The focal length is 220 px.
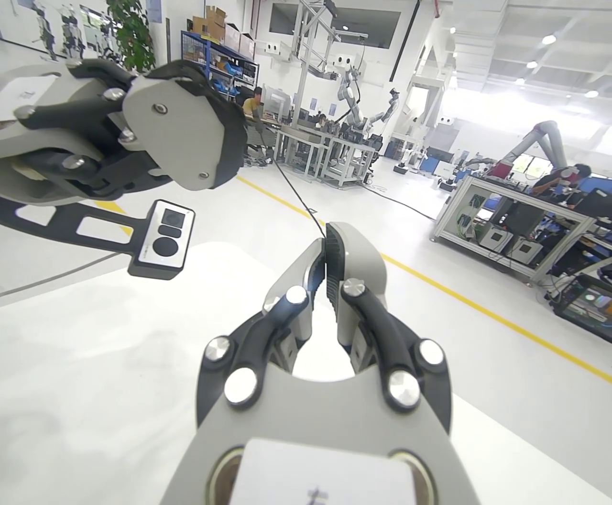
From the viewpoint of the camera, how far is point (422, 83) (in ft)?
17.616

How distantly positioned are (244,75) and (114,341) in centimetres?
543.3

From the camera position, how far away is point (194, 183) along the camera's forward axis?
12.8 centimetres

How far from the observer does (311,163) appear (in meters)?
4.061

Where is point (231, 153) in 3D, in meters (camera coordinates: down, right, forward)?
(-0.049, -0.055, 0.127)

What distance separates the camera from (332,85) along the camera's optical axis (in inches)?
172.97

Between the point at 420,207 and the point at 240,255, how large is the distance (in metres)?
4.352

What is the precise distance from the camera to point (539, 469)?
290 mm

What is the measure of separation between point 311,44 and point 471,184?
11.183 feet

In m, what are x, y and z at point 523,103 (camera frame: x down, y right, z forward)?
(-3.000, 4.506, 4.826)

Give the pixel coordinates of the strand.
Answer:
(301, 200)

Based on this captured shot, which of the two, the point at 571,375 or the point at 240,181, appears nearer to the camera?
the point at 571,375

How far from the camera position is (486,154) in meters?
5.188

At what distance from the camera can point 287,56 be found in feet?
15.522

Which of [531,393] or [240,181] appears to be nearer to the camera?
[531,393]

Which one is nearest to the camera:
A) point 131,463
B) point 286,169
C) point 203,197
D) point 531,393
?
point 131,463

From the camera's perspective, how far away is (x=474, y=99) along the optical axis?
207.58 inches

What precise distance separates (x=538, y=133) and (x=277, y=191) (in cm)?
324.0
